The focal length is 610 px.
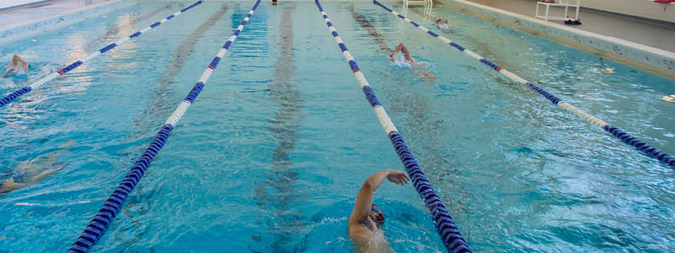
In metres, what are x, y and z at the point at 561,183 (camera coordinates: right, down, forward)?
(1.30, 0.34, 3.82)

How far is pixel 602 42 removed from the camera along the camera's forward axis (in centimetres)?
852

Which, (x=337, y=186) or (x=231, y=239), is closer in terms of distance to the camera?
(x=231, y=239)

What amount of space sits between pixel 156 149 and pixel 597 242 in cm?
267

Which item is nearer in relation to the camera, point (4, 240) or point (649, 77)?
point (4, 240)

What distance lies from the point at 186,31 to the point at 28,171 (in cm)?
703

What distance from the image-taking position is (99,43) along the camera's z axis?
8.66 metres

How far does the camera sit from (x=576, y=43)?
9.31 meters

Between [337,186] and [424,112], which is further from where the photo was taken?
[424,112]

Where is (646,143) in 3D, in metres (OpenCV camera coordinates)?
(2.14, 0.12, 4.63)

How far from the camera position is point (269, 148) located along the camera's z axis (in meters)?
4.27

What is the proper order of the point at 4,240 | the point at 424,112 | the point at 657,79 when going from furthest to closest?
1. the point at 657,79
2. the point at 424,112
3. the point at 4,240

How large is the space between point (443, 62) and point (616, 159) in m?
3.59

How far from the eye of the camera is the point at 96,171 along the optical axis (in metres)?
3.69

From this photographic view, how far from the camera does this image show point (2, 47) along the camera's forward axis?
8145 millimetres

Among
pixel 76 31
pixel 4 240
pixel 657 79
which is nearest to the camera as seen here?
pixel 4 240

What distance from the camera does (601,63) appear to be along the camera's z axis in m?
7.90

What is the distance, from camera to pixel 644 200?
3.64 m

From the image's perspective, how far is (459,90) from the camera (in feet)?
20.6

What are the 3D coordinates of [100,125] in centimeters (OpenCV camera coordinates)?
(-189, -1, 464)

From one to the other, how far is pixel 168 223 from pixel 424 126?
8.24ft

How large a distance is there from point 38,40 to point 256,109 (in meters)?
5.45

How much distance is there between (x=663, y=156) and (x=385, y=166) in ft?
5.99
